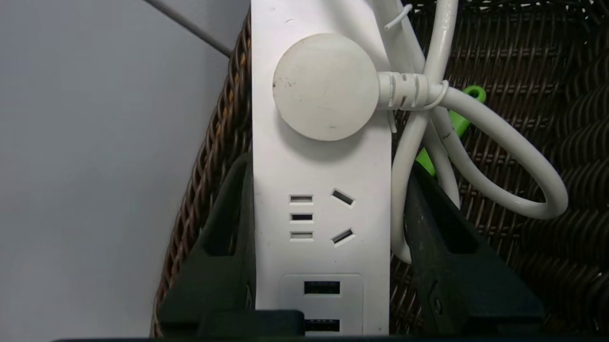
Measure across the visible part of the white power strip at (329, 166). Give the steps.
True span ≈ 6.3 cm
Edges: (254, 168), (390, 166)
Apparent span = sqrt((390 - 254)^2 + (168 - 166)^2) = 136 px
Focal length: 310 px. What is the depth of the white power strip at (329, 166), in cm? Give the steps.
Distance from the camera = focal length * true span / apparent span = 310 * 6.3 / 136 = 14.4 cm
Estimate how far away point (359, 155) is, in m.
0.14
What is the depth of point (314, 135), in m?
0.12
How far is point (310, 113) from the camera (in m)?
0.12
